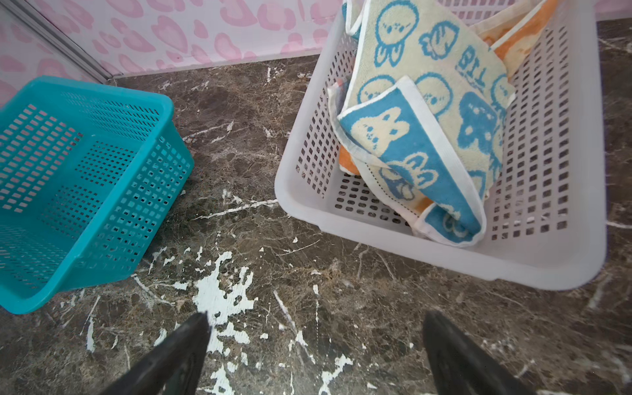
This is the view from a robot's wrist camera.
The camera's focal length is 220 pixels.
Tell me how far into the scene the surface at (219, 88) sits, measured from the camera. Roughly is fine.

47 cm

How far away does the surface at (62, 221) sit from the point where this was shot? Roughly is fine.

38 cm

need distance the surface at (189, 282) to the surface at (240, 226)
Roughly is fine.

11 cm

